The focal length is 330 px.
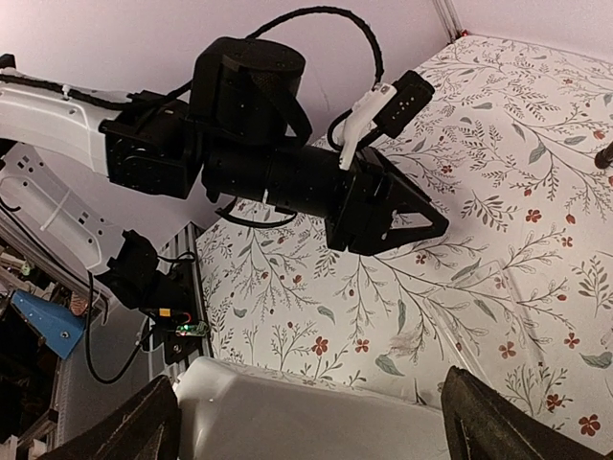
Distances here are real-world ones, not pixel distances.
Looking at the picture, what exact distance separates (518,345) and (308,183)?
0.693ft

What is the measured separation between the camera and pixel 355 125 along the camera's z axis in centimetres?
22.9

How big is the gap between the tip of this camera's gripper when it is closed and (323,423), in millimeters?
28

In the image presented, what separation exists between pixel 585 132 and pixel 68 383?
1032 millimetres

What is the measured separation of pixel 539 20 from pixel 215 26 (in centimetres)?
57.1

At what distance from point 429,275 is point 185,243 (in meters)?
0.477

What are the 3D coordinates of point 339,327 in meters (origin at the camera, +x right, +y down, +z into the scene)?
(0.032, 0.099, 0.317)

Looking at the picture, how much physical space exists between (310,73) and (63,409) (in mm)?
892

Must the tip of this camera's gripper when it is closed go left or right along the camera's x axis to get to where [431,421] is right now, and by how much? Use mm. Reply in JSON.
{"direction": "right", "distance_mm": 72}

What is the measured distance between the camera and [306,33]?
0.538 metres

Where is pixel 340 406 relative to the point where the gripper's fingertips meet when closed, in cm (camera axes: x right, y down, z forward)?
(1.2, 2.0, 2.5)

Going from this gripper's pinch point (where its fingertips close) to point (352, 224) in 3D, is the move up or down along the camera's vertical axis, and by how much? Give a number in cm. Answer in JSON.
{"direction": "up", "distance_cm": 5.5}

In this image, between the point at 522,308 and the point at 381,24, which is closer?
the point at 522,308

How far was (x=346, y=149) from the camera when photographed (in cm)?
23.5

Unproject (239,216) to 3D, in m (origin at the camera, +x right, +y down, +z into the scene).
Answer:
(-0.118, -0.021, 0.560)

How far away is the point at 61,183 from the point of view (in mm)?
319

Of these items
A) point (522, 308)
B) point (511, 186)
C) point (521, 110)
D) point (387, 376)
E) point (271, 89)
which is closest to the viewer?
point (271, 89)

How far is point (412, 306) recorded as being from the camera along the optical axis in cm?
28.9

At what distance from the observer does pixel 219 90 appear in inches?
7.73

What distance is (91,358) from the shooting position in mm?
550

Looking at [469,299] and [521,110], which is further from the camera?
[521,110]

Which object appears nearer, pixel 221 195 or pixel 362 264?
pixel 362 264

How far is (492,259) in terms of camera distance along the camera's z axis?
269 millimetres

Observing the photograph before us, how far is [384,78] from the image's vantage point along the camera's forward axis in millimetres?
639

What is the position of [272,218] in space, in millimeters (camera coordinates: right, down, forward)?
(-54, -15, 499)

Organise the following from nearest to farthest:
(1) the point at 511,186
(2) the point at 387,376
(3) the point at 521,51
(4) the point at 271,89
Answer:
(4) the point at 271,89 < (2) the point at 387,376 < (1) the point at 511,186 < (3) the point at 521,51

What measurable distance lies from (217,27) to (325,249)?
1.388 feet
